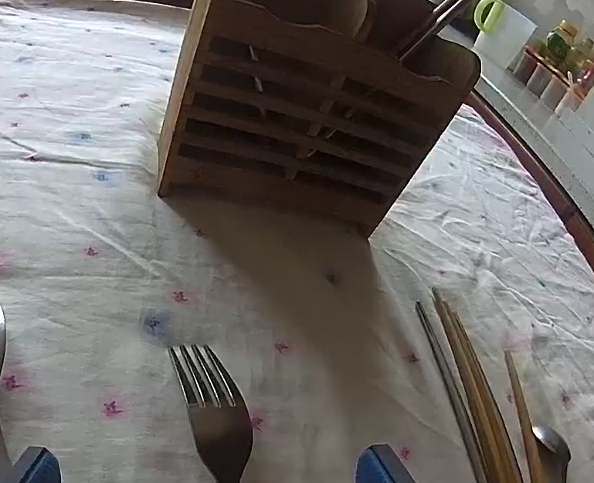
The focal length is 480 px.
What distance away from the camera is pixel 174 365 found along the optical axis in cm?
18.5

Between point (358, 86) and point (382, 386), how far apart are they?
0.15 meters

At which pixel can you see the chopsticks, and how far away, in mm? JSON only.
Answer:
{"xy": [483, 423], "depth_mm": 240}

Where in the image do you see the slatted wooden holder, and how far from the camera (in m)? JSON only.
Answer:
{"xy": [305, 144], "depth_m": 0.259}

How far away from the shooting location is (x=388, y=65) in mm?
233

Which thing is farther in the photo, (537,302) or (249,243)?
(537,302)

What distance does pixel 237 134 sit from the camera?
248 mm

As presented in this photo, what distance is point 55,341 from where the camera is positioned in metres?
0.17

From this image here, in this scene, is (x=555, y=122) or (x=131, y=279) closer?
(x=131, y=279)

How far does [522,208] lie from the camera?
520 mm

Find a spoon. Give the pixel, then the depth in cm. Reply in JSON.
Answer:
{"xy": [552, 446], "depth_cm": 25.1}

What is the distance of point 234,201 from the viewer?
0.28m

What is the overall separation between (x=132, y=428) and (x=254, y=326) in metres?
0.08

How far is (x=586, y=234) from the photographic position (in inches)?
22.48

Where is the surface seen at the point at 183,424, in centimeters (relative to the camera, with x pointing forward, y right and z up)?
(16.8, -4.2, -6.9)

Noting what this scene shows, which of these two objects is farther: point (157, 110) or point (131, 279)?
point (157, 110)

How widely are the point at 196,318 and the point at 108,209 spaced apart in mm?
78

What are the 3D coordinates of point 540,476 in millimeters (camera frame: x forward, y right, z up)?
(231, 151, -127)

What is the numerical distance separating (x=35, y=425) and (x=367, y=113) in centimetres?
21.9

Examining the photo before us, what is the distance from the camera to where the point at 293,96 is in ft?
0.78
